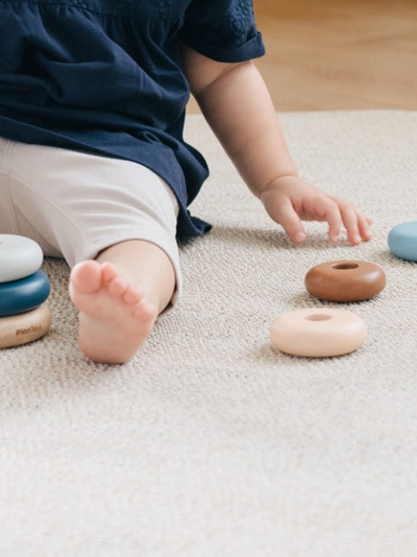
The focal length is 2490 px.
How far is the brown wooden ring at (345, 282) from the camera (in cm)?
178.7
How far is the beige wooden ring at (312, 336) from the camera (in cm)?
168.3
